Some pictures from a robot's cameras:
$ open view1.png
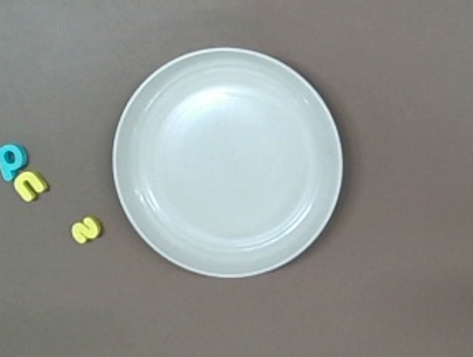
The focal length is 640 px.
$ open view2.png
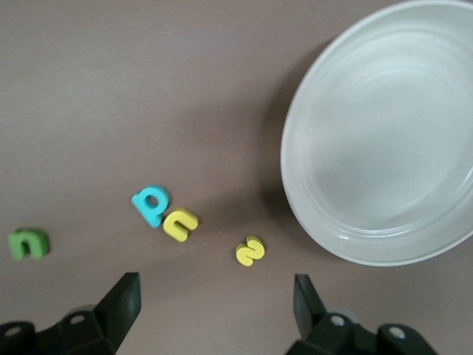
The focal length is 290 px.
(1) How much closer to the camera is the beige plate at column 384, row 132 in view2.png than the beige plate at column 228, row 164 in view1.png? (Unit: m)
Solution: 0.342 m
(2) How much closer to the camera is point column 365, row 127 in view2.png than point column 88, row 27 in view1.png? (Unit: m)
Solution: 0.349 m
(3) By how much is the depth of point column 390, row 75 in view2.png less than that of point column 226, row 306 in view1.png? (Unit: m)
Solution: 0.382 m
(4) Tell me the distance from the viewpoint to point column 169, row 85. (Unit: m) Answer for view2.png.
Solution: 0.211 m
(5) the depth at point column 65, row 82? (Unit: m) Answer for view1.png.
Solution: 0.586 m
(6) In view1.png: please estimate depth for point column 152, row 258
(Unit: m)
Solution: 0.601 m
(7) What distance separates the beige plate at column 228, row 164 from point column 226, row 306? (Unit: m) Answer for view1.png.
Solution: 0.134 m
